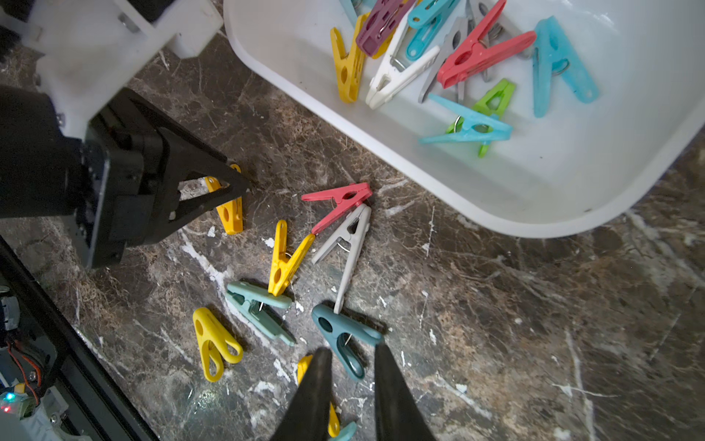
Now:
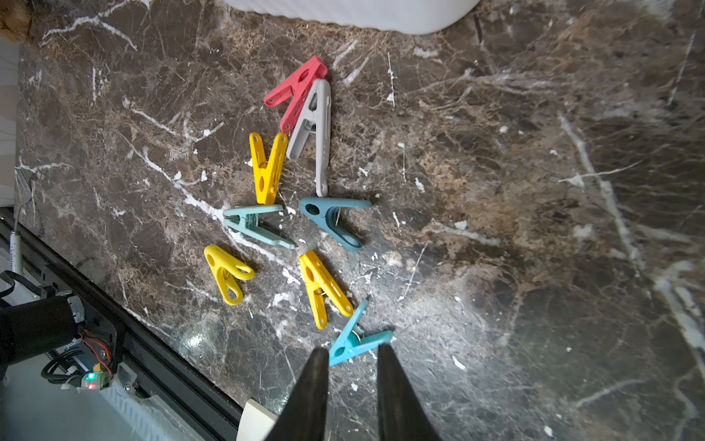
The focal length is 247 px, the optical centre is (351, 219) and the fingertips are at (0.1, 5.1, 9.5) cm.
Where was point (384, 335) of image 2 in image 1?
out of view
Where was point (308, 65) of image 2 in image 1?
[357, 188]
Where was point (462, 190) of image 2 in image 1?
[470, 358]
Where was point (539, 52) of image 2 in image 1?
[563, 270]
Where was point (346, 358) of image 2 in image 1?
out of view
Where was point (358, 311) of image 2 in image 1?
[346, 434]
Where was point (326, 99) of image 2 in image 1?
[366, 225]
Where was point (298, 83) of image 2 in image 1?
[342, 199]
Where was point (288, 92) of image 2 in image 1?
[328, 198]
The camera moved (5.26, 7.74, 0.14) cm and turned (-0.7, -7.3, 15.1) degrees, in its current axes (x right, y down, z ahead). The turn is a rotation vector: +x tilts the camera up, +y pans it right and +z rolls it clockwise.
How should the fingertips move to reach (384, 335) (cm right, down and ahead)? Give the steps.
In image 1: out of view, so can't triangulate
Depth ≈ 17.8 cm
Right of the camera ≈ 2.4 cm
Down from the camera ≈ 7.8 cm
From the fingertips = (right, down, depth) - fingertips = (2.4, 7.8, 17.8) - (0.1, 5.1, 9.5) = (2.3, 2.7, 8.3) cm
If I closed now, would that point be between the fingertips? no
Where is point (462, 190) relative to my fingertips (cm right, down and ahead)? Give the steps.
In image 1: (470, 358)
Lens distortion: small, but non-square pixels can throw off triangulation
Depth ≈ 15.8 cm
Right of the camera ≈ 7.1 cm
Down from the camera ≈ -1.7 cm
From the fingertips = (right, down, depth) - fingertips = (7.1, -1.7, 15.8) - (0.1, 5.1, 9.5) = (7.0, -6.8, 6.3) cm
If I closed now, would that point be between the fingertips? no
